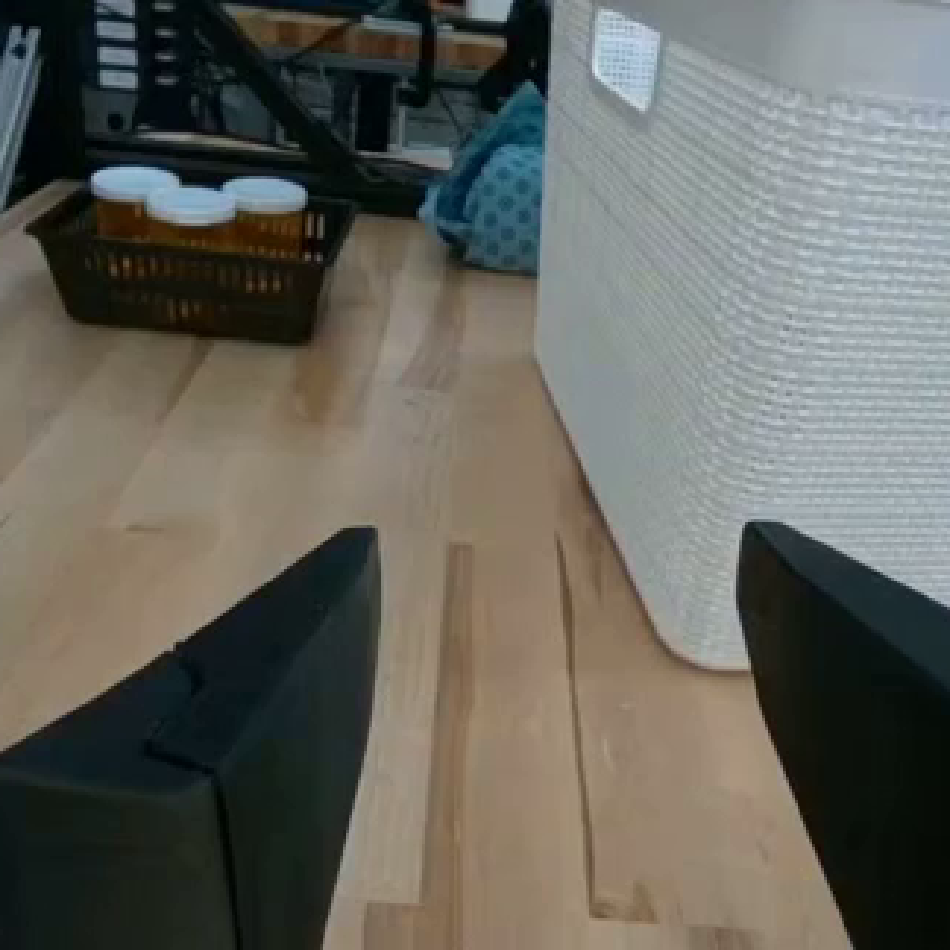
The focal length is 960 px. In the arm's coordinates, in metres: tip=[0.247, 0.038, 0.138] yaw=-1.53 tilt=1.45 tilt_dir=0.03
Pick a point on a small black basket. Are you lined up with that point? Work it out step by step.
Small black basket: pixel (238, 291)
Where the gripper would land if lowered vertically: below the picture
Offset right in the picture ≈ -0.129 m
Offset up in the picture ≈ 0.373 m
Picture right, in the arm's axes = (cos(yaw), sin(yaw)) = (cos(-1.53), sin(-1.53)) = (0.041, -0.999)
Picture up, in the arm's axes = (-sin(yaw), cos(yaw)) = (0.999, 0.041)
Move = offset right × picture right + offset up × picture up = -0.129 × (0.041, -0.999) + 0.373 × (0.999, 0.041) = (0.367, 0.144) m
Goal = tip + move = (0.247, 0.038) + (0.367, 0.144) = (0.614, 0.182) m
Length of the move = √(0.367² + 0.144²) = 0.394 m
Lined up (within 0.02 m)? 0.394 ≥ 0.02, so no
